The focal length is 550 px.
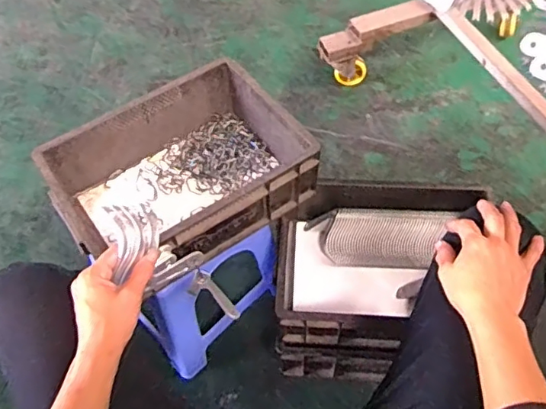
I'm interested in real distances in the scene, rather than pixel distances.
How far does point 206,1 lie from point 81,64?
1.359 feet

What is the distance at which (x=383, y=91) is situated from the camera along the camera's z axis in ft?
4.53

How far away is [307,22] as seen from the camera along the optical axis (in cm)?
154.8

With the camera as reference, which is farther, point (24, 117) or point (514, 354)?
point (24, 117)

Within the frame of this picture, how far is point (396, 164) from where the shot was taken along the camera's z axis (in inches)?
49.06

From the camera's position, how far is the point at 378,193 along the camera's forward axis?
0.95 m

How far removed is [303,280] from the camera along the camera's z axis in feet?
3.08

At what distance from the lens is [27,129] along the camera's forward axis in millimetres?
1370

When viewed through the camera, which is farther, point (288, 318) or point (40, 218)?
point (40, 218)

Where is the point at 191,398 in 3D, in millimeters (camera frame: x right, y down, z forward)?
(-143, 343, 977)

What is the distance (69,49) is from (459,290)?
1.33m

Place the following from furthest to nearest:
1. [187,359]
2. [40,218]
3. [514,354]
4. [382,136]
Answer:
1. [382,136]
2. [40,218]
3. [187,359]
4. [514,354]

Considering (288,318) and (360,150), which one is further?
(360,150)

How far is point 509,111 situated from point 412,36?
0.31 metres

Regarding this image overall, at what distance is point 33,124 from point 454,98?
1045 mm

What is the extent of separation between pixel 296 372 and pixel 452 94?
31.66 inches

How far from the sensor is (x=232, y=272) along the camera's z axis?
3.773 feet

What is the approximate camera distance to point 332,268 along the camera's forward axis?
3.120 feet

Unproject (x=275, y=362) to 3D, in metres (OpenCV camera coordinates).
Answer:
(0.005, 0.282, 0.985)

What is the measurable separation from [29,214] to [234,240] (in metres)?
0.59

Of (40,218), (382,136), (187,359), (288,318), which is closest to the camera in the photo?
(288,318)

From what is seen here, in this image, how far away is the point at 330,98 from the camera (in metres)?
1.36

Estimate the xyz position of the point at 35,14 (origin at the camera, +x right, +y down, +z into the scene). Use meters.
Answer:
(-0.684, -0.546, 1.595)
